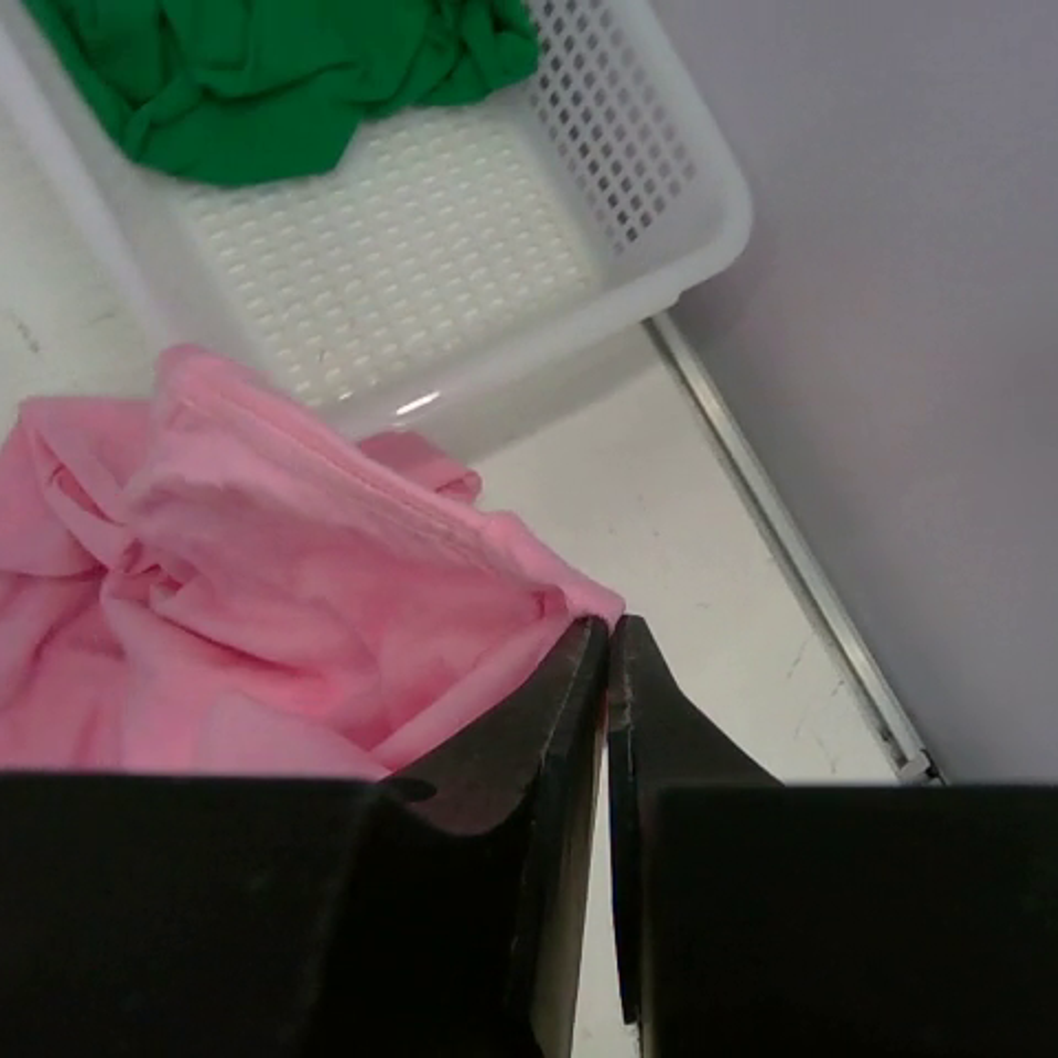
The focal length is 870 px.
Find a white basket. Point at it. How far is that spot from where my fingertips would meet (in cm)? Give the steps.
Where the fingertips would meet: pixel (607, 638), depth ≈ 14.9 cm
White basket: pixel (479, 241), depth ≈ 46.6 cm
Forward = object depth - fingertip depth = 46.6 - 14.9 = 31.7 cm
Right of the fingertips ≈ -8.3 cm
Down from the fingertips ≈ -17.9 cm
Straight-line distance = sqrt(forward^2 + right^2 + down^2) = sqrt(31.7^2 + (-8.3)^2 + (-17.9)^2) = 37.3 cm
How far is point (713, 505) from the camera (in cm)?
48.9
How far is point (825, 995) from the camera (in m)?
0.03
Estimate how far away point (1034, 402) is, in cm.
36.1
